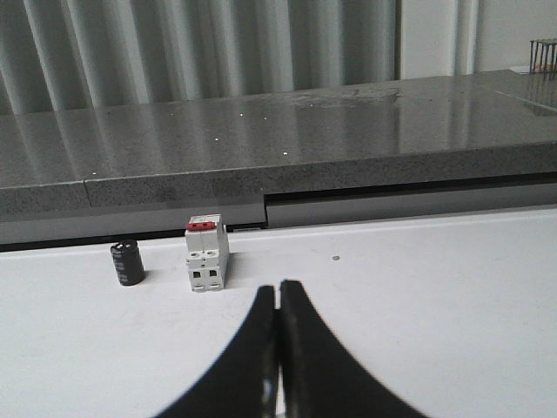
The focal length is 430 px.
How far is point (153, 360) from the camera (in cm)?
38.5
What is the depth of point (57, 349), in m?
0.408
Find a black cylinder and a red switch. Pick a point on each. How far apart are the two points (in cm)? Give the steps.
Black cylinder: pixel (127, 262), depth: about 48.8 cm
Red switch: pixel (207, 254), depth: about 46.2 cm
Gap across the image: about 9.5 cm
Depth gap = 48.8 - 46.2 = 2.6 cm
Distance = sqrt(gap across the image^2 + depth gap^2) = sqrt(9.5^2 + 2.6^2) = 9.8 cm
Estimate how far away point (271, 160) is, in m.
0.573
